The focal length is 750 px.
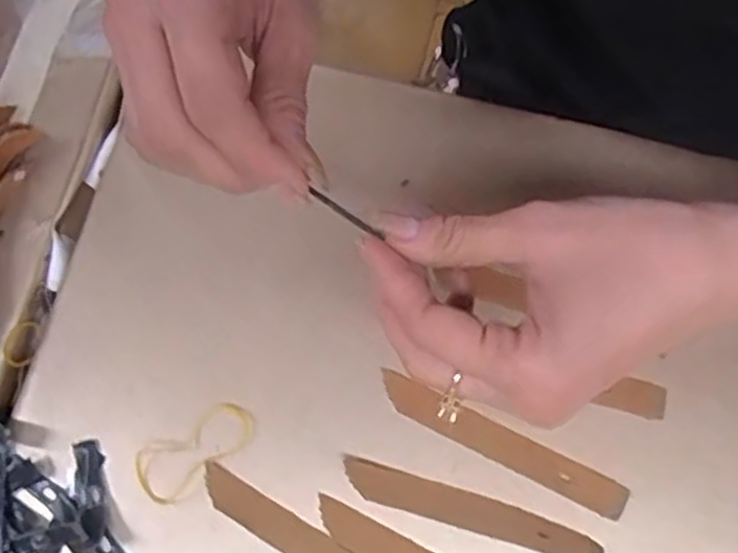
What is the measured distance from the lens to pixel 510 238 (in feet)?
0.804

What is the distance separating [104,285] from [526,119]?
0.784 feet

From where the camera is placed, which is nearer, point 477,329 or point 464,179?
point 477,329

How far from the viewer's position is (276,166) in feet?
0.765

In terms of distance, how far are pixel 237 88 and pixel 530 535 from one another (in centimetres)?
24.4

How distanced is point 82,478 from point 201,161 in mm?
199

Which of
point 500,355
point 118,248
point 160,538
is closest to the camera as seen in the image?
point 500,355

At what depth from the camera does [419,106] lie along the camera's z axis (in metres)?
0.405

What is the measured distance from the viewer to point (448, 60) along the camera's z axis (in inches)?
18.40

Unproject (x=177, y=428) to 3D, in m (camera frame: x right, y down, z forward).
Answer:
(-0.094, 0.074, 0.370)

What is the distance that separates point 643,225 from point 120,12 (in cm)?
17.4

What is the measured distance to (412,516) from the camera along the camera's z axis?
0.353 m

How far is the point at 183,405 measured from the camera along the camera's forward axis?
1.228ft

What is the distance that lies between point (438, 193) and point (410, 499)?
155 mm

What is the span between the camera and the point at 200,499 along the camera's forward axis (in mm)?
359

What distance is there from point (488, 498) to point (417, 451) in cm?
4.0

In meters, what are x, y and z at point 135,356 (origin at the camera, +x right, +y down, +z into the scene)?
(-0.117, 0.040, 0.380)

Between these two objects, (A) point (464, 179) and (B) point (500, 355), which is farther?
(A) point (464, 179)

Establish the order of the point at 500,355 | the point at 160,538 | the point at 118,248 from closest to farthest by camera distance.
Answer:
1. the point at 500,355
2. the point at 160,538
3. the point at 118,248

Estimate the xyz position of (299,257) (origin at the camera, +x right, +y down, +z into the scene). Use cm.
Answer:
(-3.5, -1.0, 38.3)

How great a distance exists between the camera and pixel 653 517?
34.7 centimetres

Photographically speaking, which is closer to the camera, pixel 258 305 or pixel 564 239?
pixel 564 239

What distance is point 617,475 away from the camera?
35.6 centimetres
